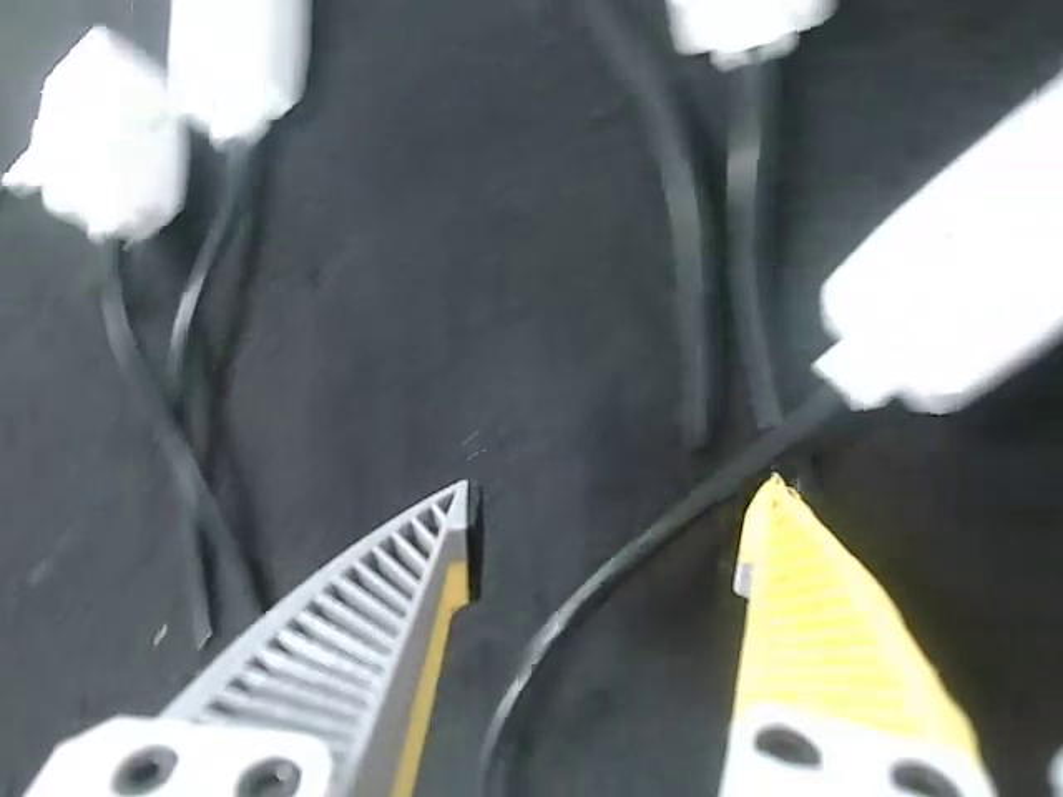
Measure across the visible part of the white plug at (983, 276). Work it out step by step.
Physical span ≈ 3.3 cm
Endpoints: (915, 194), (1042, 346)
Span in pixels = sqrt((1042 - 915)^2 + (346 - 194)^2) = 198 px
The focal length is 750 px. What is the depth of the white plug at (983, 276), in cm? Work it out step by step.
Distance = focal length * physical span / span in pixels = 750 * 3.3 / 198 = 12.5 cm
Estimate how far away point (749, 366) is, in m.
0.15
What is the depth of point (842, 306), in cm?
13.6
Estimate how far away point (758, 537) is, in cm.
11.0
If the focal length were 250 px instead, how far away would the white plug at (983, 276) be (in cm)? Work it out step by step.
Distance = focal length * physical span / span in pixels = 250 * 3.3 / 198 = 4.2 cm
